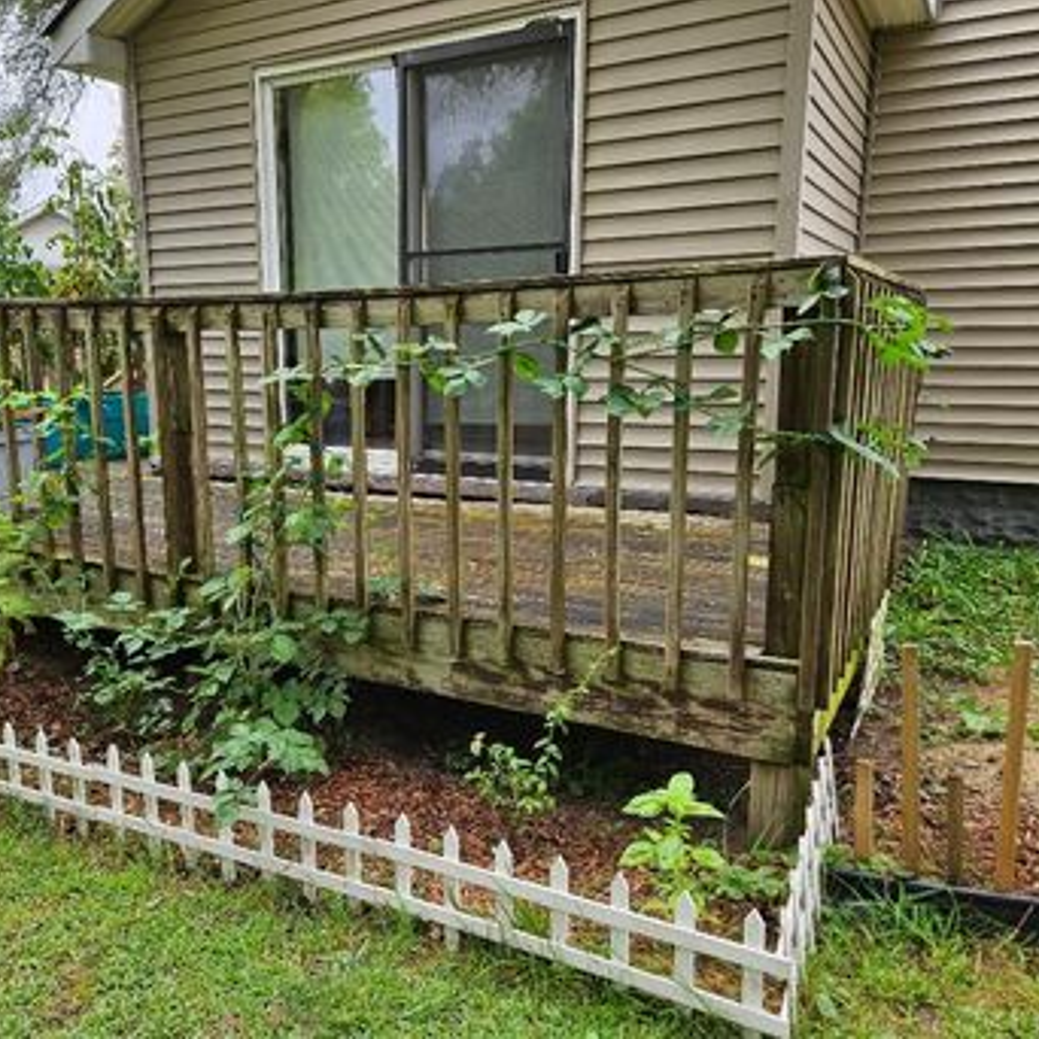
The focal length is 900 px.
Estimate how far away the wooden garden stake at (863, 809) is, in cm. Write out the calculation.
Edge pixels: (864, 761), (863, 857)
True span ≈ 23.5 cm
Span in the image = √((864 - 863)² + (857 - 761)²) = 96 px
Depth = focal length × true span / span in the image = 900 × 23.5 / 96 = 220.3 cm
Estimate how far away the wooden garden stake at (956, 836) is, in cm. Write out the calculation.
Edge pixels: (954, 775), (954, 883)
True span ≈ 25.6 cm
Span in the image = 883 - 775 = 108 px
Depth = focal length × true span / span in the image = 900 × 25.6 / 108 = 213.3 cm
